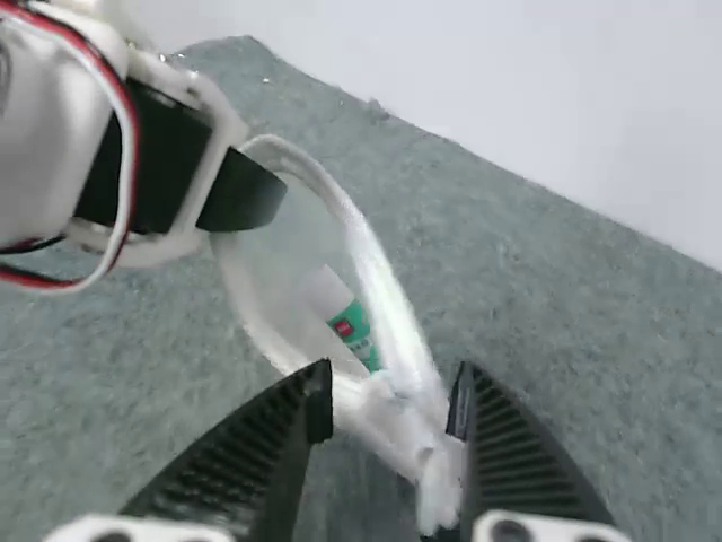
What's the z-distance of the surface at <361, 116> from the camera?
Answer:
roughly 51.9 cm
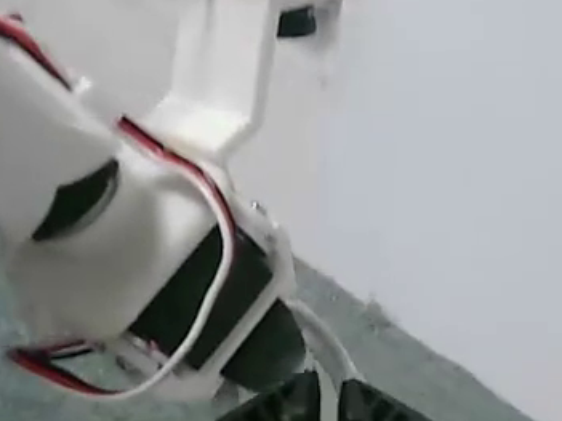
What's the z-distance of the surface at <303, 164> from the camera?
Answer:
roughly 73.4 cm
